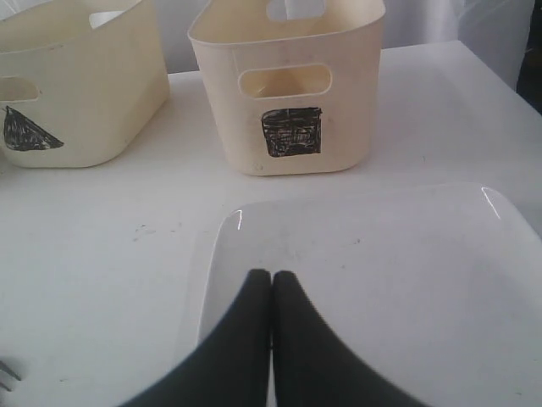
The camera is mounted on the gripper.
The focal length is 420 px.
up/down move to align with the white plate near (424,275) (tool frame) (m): 0.104 down
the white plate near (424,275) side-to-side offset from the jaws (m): 0.120 right
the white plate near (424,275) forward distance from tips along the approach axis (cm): 17.2
